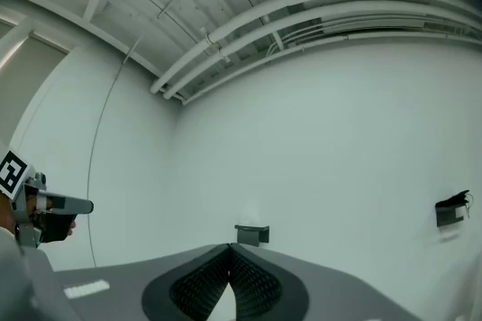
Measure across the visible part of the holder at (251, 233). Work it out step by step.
Physical size ≈ 22.3 cm
Edges: (237, 235), (269, 237)
Apparent size = √((269 − 237)² + (237 − 235)²) = 32 px
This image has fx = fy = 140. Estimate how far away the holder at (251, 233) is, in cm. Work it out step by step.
Distance from the camera = focal length × physical size / apparent size = 140 × 22.3 / 32 = 97.6 cm
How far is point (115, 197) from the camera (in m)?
1.346
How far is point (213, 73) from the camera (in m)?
1.957
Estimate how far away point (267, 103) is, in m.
1.180
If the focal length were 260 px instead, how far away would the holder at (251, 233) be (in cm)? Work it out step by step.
Distance from the camera = focal length × physical size / apparent size = 260 × 22.3 / 32 = 181.2 cm
